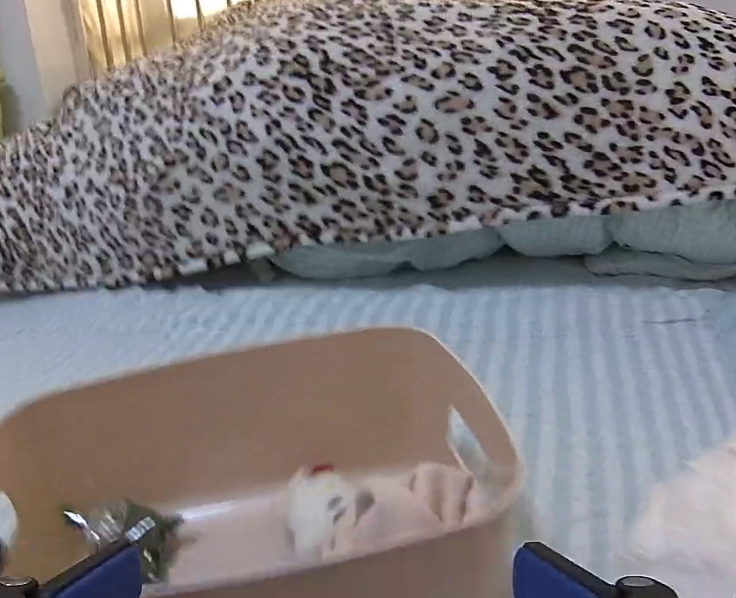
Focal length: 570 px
- Point column 71, row 197 — depth?
Options: 80.6 centimetres | 41.0 centimetres
- 80.6 centimetres
- Can you tell me whether point column 570, row 253 or point column 392, row 405 is closer to the camera?
Options: point column 392, row 405 | point column 570, row 253
- point column 392, row 405
- How far from the camera would you say point column 322, row 231 is?
Options: 72.1 centimetres | 109.7 centimetres
- 72.1 centimetres
- Point column 663, row 253: how much farther than point column 47, row 568?
Options: 36.9 centimetres | 25.6 centimetres | 76.2 centimetres | 53.0 centimetres
- 36.9 centimetres
- the depth at point column 485, row 367?
Options: 112.6 centimetres | 163.9 centimetres | 53.1 centimetres | 77.3 centimetres
- 53.1 centimetres
- Give an estimate of the distance between point column 485, row 367 and point column 570, row 253.
Options: 15.5 centimetres | 29.0 centimetres
- 29.0 centimetres
